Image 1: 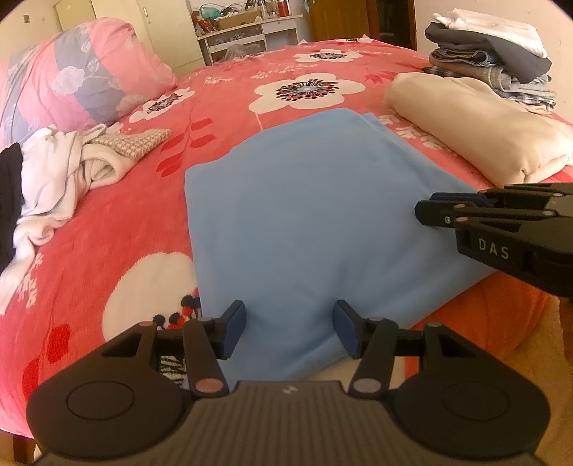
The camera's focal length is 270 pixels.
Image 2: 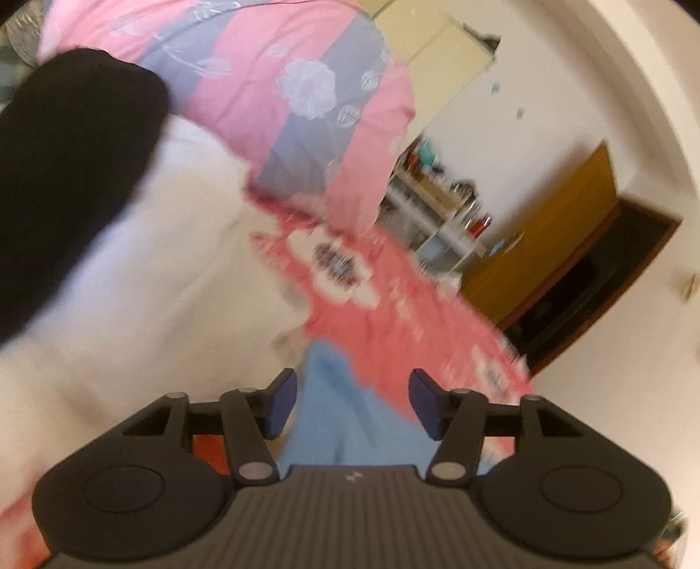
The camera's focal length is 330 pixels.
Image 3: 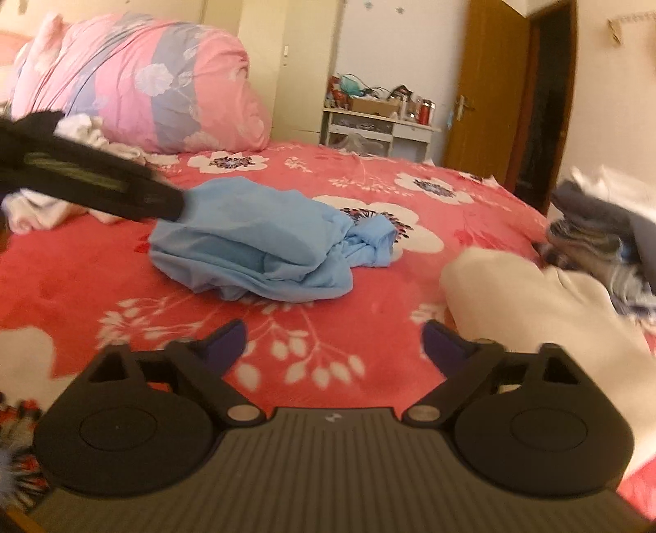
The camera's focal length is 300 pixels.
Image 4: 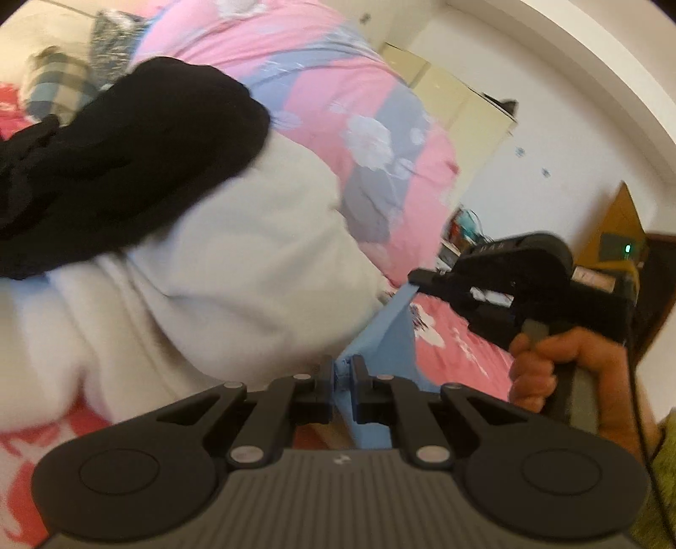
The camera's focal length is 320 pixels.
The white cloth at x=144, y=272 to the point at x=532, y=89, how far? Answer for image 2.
About 268.0 cm apart.
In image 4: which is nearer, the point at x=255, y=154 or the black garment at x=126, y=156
The black garment at x=126, y=156 is closest.
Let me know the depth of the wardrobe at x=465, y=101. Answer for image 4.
It's about 169.1 cm away.
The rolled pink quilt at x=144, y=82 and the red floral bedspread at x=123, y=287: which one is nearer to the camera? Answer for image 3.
The red floral bedspread.
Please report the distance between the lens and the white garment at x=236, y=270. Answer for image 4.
Maybe 18.0 cm.
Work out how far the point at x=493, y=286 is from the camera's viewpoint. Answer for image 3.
It's about 21.2 cm away.
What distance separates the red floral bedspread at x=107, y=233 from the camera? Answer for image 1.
It's 27.8 cm away.
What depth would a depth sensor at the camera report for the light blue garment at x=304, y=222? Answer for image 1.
The light blue garment at x=304, y=222 sits about 20.1 cm away.
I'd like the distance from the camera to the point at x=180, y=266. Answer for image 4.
The camera is 17.3 cm from the point at x=180, y=266.
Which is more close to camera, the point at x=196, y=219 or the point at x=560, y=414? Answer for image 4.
The point at x=560, y=414 is nearer the lens.
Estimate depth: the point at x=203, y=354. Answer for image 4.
I'd say 16.7 cm.
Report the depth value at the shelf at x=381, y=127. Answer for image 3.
Depth: 203.8 cm.
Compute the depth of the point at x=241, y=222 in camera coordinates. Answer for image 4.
Depth: 19.0 cm.
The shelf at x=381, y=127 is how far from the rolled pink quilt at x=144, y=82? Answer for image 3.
Roughly 169.4 cm.
